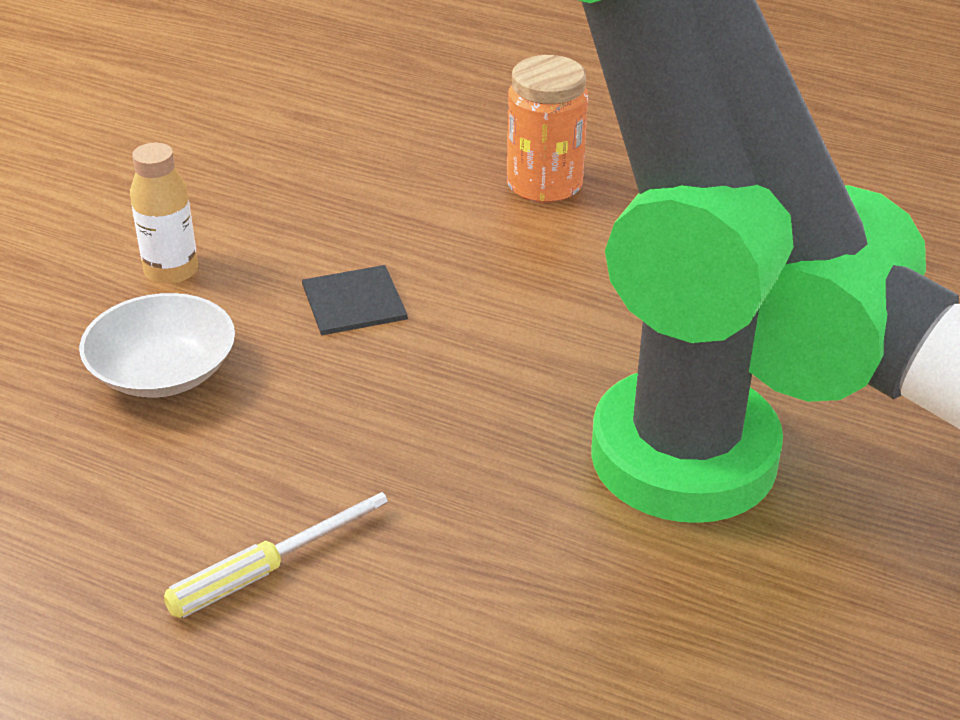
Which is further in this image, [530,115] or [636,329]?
[530,115]

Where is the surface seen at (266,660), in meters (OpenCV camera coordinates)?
(-0.127, 0.179, 0.854)

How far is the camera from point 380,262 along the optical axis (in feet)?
3.829

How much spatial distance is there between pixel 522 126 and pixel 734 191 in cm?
40.2

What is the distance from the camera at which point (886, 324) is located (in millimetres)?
859

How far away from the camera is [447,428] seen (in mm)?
1013

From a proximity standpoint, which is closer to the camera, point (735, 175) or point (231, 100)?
point (735, 175)

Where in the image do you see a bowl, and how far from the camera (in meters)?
(157, 344), 1.077 meters

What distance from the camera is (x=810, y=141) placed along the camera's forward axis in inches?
32.76

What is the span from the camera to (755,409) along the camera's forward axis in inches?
38.50

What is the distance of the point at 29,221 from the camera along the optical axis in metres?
1.210

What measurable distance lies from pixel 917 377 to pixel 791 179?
14.4 cm

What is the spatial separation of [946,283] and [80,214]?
71.9cm

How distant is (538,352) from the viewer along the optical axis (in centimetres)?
107.9

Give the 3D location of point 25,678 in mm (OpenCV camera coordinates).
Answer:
(-267, 187, 843)

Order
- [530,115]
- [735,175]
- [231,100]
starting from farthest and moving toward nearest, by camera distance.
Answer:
[231,100] > [530,115] > [735,175]

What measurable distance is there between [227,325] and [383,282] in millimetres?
141

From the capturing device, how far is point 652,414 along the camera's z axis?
933 millimetres

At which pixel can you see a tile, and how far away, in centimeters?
[354,300], 111.9 centimeters
